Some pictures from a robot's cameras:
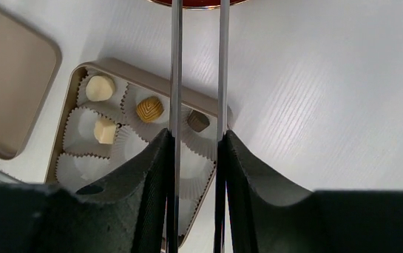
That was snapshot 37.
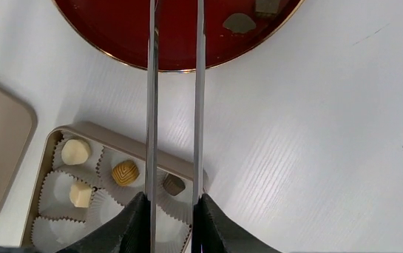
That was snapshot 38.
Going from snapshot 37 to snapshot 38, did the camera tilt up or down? up
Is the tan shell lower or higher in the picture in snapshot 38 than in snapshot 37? lower
